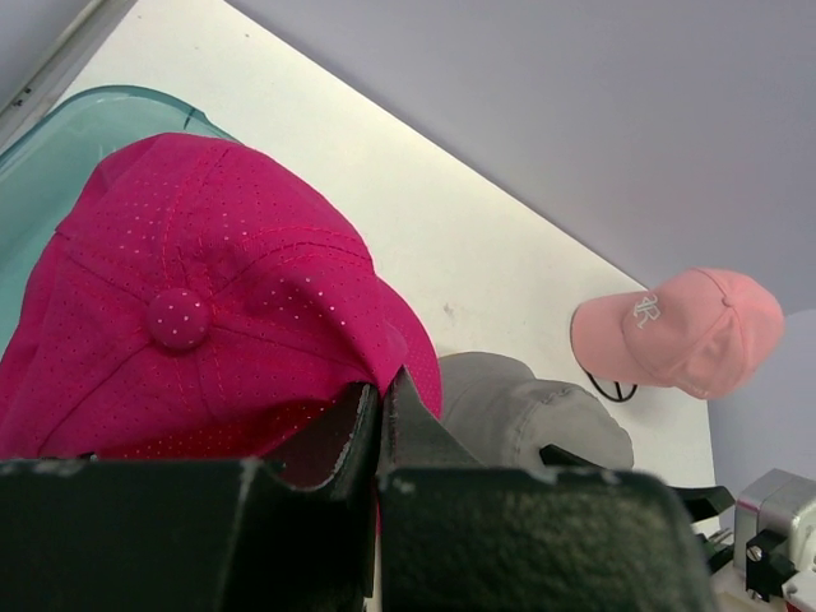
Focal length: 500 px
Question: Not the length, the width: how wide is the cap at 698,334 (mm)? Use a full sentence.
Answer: The true width of the cap at 698,334 is 167 mm.

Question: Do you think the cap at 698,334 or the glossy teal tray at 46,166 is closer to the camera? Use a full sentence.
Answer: Comparing the cap at 698,334 with the glossy teal tray at 46,166, the nearer to the camera is the glossy teal tray.

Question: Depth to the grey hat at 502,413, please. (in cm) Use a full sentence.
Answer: Relative to the camera, the grey hat at 502,413 sits at a depth of 39.1 cm.

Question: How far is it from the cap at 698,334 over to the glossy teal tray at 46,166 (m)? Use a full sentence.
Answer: The real-world distance between the cap at 698,334 and the glossy teal tray at 46,166 is approximately 0.740 m.

